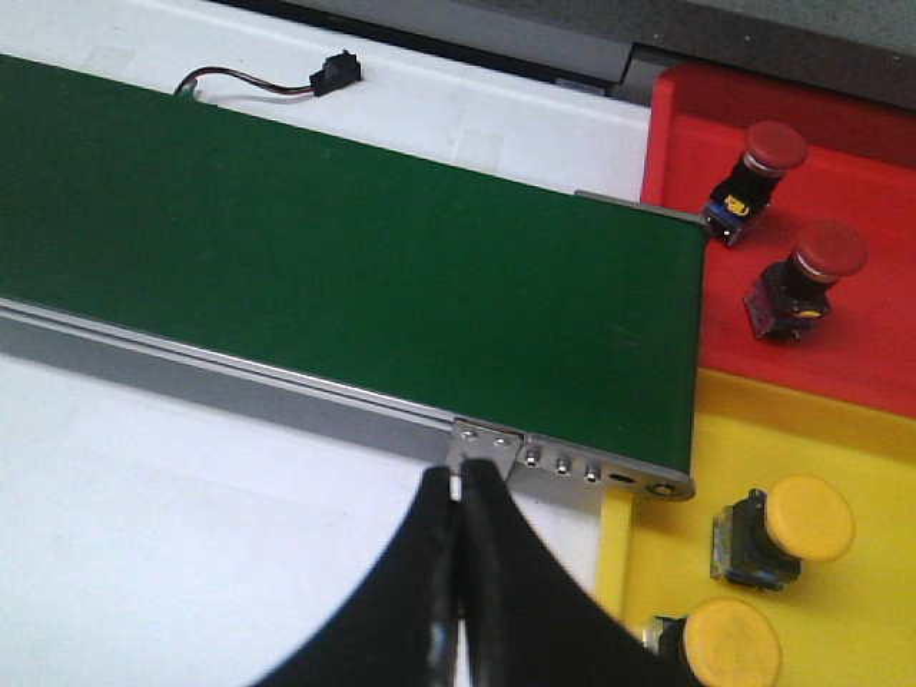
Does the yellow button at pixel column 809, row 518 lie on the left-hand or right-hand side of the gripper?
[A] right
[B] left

[A] right

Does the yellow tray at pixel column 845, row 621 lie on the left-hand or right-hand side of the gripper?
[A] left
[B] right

[B] right

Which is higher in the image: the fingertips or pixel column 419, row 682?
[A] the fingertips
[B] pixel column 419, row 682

[A] the fingertips

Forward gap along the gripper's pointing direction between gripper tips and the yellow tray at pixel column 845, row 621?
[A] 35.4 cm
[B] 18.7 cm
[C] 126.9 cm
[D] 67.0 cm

[B] 18.7 cm

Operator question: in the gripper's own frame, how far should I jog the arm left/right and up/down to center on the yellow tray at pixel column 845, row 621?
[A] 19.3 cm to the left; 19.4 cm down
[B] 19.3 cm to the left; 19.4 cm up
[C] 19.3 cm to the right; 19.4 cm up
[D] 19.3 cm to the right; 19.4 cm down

[D] 19.3 cm to the right; 19.4 cm down

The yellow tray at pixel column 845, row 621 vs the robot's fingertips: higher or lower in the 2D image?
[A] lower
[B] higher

[A] lower

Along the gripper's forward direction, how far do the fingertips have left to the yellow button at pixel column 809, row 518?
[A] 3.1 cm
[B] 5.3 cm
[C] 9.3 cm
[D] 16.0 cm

[D] 16.0 cm

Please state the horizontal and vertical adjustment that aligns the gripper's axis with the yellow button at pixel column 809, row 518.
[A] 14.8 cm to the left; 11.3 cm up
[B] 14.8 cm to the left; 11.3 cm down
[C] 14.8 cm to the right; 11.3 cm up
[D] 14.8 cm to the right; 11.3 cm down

[D] 14.8 cm to the right; 11.3 cm down

